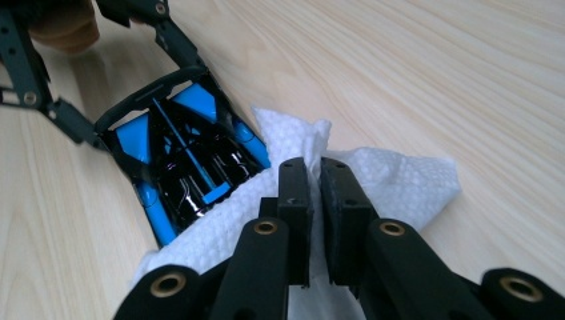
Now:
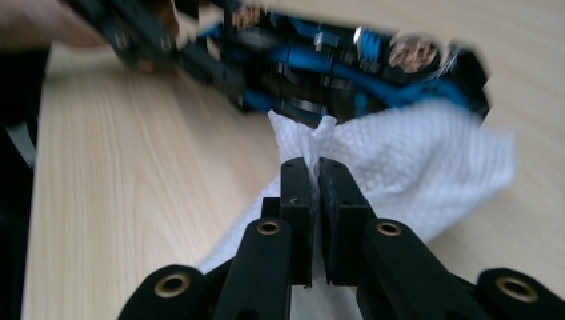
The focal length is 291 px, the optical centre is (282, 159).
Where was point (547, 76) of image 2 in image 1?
[450, 80]
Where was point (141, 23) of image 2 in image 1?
moved
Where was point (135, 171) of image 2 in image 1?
[12, 206]
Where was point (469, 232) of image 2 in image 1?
hidden
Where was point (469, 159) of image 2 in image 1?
hidden
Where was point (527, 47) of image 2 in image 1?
[437, 45]
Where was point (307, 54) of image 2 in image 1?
moved
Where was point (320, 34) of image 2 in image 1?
moved
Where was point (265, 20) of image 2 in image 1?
moved
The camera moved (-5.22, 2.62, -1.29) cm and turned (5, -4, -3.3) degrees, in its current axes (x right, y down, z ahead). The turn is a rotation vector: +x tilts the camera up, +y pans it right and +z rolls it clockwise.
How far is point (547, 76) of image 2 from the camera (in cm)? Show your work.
Same point in image 1: (450, 80)
Lens distortion: small
With the camera's turn undone = (450, 80) rotated by (-5, 4, 3.3) degrees = (478, 114)
Parallax in x = 478 - 547 = -69 px
Pixels from centre = 478 - 282 = 196 px
Depth = (focal length * move right - pixels from centre * move ahead) / parallax = (291 * (-5.22) - 196 * (-1.29)) / (-69) = (-1519.02 - (-252.84)) / (-69) = -1266.18 / (-69) = 18.4 cm
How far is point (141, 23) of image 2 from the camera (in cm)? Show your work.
Same point in image 1: it moved, so can't triangulate
Estimated depth: about 15.5 cm
